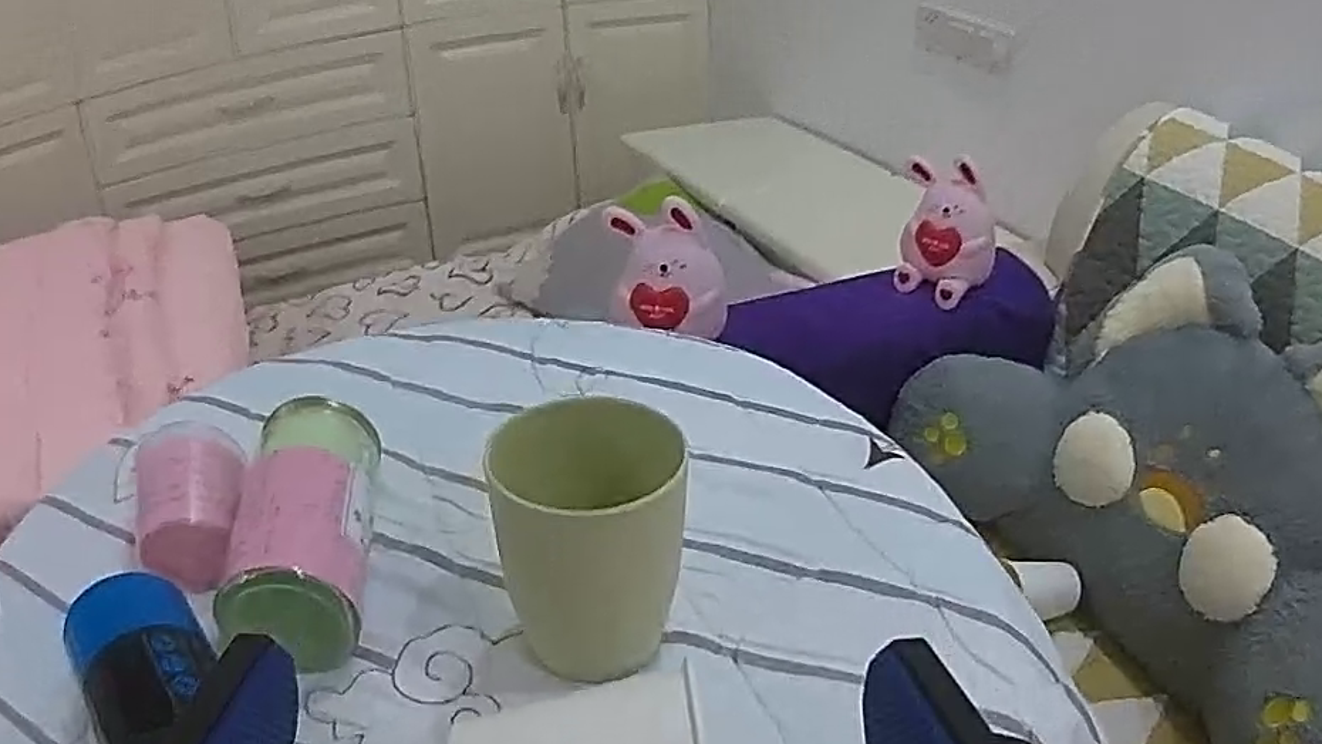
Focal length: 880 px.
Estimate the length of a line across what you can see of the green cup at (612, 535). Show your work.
Physical span ≈ 7.0 cm
Edge pixels: (500, 554), (685, 524)
Apparent span = √((685 − 500)² + (554 − 524)²) = 187 px
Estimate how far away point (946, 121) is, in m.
1.39
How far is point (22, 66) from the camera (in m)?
1.59
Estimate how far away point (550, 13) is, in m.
1.97
